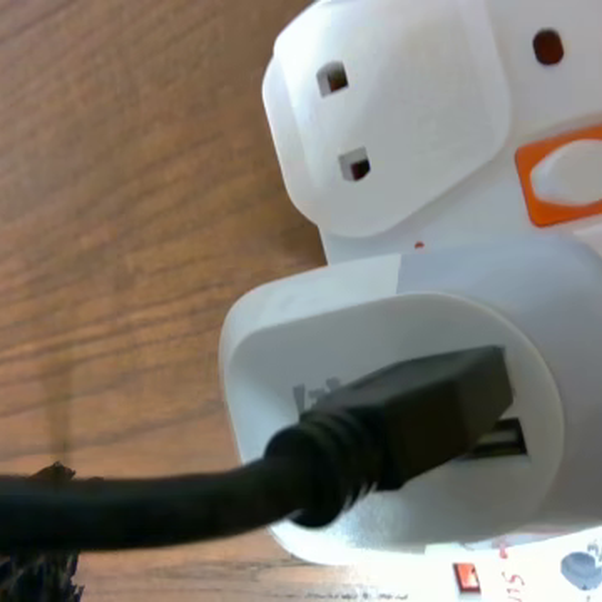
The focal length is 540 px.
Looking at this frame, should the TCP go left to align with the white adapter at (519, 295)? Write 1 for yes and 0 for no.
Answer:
0
